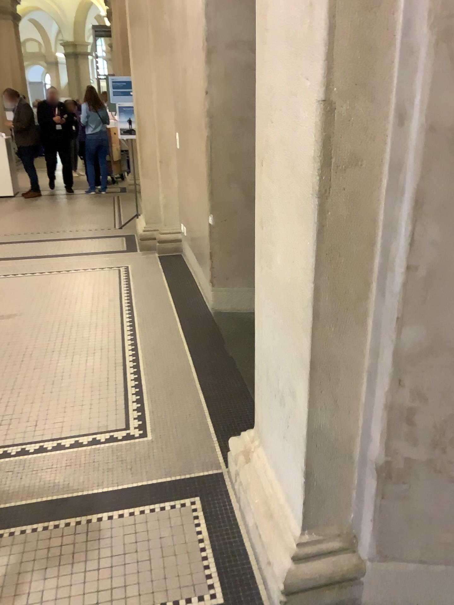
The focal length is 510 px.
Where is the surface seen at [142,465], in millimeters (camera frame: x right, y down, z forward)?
(-380, 728, 2230)

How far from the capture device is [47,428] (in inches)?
98.7

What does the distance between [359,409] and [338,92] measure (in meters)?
0.83

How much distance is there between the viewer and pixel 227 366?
3.07m

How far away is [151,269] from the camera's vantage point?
16.0ft

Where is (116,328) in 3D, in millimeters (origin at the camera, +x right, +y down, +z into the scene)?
(-795, 197, 3584)

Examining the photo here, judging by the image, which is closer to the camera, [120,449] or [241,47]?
[120,449]

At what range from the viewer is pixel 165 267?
494 cm

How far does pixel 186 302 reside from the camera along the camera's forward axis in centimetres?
402

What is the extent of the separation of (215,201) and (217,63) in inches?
35.1

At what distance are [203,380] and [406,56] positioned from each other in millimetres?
2142

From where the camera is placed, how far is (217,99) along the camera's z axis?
335 centimetres

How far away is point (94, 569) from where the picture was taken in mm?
1732

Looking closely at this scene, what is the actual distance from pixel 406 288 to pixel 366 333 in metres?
0.18

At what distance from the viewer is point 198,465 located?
223 centimetres

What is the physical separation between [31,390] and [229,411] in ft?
3.76

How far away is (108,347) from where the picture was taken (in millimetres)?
3311

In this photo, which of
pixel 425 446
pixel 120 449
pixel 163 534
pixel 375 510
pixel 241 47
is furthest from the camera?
pixel 241 47

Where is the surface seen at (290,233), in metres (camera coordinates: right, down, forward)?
(0.17, -0.18, 1.38)

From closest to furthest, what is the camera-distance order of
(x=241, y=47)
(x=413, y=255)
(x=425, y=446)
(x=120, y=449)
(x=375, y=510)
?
1. (x=413, y=255)
2. (x=425, y=446)
3. (x=375, y=510)
4. (x=120, y=449)
5. (x=241, y=47)

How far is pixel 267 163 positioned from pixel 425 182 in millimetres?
519

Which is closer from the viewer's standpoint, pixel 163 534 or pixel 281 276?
pixel 281 276

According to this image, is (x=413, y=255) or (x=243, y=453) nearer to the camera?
(x=413, y=255)
